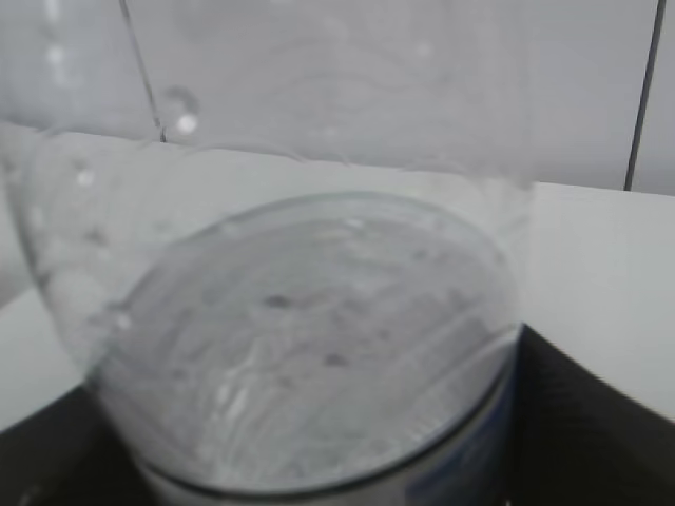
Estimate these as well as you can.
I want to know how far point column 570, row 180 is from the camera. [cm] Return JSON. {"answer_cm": 35.8}
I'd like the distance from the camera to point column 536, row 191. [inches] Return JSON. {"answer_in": 13.6}
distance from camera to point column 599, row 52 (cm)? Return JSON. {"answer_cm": 31.0}
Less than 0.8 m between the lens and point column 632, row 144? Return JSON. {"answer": true}
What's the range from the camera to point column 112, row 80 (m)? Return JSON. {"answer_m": 0.494}
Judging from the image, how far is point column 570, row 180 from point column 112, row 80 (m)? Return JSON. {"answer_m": 0.412}
